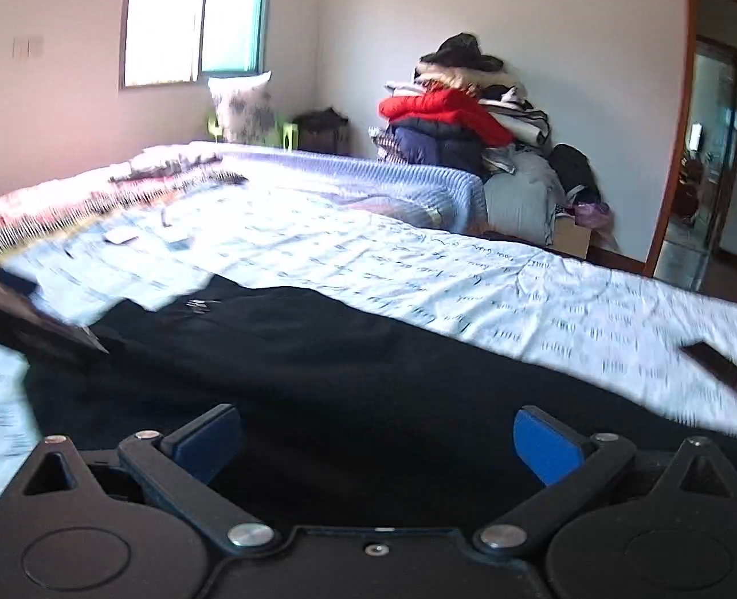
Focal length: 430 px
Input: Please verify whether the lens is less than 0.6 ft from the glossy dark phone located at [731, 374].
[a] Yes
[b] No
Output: [b] No
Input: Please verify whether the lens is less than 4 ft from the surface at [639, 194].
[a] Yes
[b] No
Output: [b] No
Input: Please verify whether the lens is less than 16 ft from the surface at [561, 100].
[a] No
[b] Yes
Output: [b] Yes
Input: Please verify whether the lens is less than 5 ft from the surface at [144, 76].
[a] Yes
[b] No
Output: [b] No
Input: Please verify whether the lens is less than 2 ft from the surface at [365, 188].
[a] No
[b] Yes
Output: [a] No
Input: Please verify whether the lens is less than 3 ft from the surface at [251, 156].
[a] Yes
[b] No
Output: [b] No
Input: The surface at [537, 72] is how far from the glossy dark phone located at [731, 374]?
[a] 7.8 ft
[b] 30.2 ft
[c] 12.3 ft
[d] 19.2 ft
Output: [a] 7.8 ft
